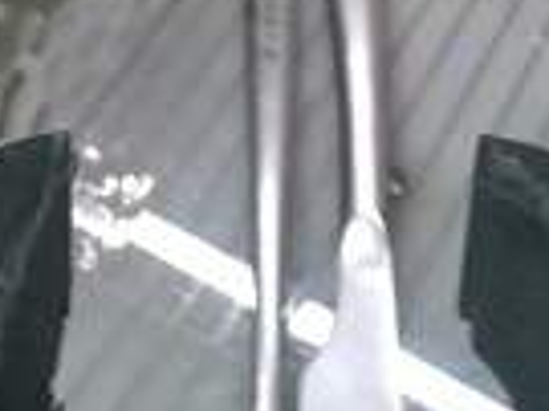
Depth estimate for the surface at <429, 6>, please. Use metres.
~0.233 m.

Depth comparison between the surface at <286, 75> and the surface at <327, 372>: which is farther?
The surface at <286, 75>.

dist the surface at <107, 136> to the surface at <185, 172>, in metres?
~0.022 m.

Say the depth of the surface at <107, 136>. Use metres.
~0.215 m.

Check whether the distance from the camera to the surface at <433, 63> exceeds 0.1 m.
Yes.

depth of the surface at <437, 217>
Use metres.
~0.207 m.

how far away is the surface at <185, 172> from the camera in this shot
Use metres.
~0.211 m.

